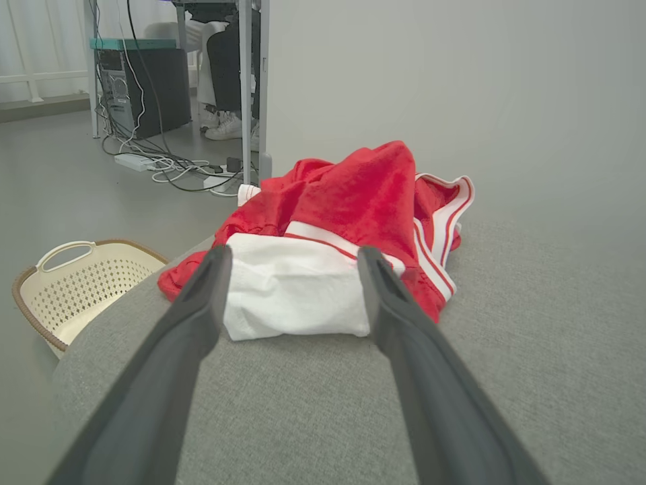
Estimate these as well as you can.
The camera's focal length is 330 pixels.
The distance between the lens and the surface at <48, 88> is 214.3 cm.
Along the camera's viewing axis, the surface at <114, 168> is 154.1 cm out.
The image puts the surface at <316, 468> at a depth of 18.3 cm.
